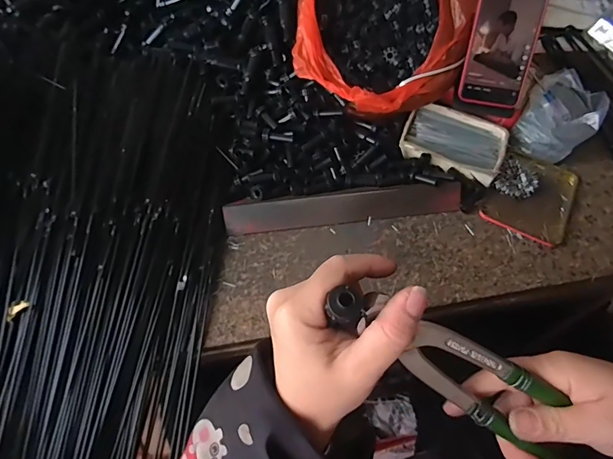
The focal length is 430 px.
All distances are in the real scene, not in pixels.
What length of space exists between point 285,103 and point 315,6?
0.412ft

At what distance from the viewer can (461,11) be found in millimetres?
502

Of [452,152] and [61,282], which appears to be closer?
[61,282]

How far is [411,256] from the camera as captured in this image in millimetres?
497

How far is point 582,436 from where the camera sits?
0.237 metres

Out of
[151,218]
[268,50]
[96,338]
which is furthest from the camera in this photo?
[268,50]

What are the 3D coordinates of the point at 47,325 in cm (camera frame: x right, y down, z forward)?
(-24.9, 9.2, 44.5)

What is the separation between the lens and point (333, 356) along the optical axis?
0.232 m

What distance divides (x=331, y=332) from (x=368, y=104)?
338 millimetres

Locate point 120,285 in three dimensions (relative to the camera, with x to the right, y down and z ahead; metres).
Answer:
(-0.192, 0.057, 0.468)

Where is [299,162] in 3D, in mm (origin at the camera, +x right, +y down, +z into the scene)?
(-8, -85, 539)

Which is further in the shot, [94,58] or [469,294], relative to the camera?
[94,58]

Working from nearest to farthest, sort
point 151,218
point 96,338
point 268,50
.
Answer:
point 96,338 → point 151,218 → point 268,50

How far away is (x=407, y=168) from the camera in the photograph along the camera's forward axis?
527mm

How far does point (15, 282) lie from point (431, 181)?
0.454 m

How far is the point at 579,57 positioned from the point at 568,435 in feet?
2.056

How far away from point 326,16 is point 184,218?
0.307m

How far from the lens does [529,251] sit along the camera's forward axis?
49.4 centimetres

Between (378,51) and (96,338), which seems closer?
(96,338)

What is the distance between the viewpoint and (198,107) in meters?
0.557

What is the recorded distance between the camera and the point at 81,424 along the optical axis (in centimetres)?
42.0

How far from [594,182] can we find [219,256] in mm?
493

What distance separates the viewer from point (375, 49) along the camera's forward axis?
1.722 ft
